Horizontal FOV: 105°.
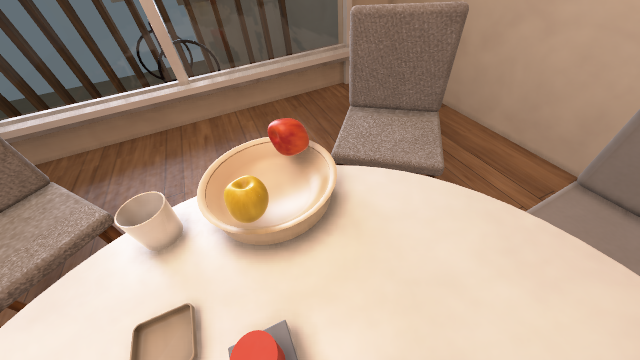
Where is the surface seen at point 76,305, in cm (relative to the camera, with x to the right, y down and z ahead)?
(-43.6, 22.5, 44.1)

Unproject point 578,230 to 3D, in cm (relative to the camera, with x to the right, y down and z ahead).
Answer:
(78.3, 15.3, 74.5)

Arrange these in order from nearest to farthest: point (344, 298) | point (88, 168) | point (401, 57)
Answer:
point (344, 298) < point (401, 57) < point (88, 168)

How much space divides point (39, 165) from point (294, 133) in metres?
2.774

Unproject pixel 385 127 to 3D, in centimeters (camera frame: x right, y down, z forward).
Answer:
(32.4, -26.0, 121.6)

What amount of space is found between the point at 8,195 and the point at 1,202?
32mm

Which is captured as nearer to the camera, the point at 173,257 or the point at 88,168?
the point at 173,257

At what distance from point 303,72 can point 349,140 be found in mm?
1675

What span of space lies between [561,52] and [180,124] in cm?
287.8

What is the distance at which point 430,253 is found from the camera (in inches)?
18.08

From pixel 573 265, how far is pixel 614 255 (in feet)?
1.528

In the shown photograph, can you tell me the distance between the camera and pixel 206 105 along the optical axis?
234.4 centimetres

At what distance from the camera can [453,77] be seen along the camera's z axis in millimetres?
2093

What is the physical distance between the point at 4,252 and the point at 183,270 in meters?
0.915

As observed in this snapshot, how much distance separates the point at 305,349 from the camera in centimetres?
36.7

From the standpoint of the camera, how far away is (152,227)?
46.3cm

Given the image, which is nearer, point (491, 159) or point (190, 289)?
point (190, 289)

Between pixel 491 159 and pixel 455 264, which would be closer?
pixel 455 264

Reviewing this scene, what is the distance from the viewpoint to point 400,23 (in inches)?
41.36

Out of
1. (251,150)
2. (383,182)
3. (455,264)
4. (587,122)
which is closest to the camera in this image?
(455,264)

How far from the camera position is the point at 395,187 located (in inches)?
23.00

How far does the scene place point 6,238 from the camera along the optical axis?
89.6cm

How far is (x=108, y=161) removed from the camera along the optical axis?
203.8 cm
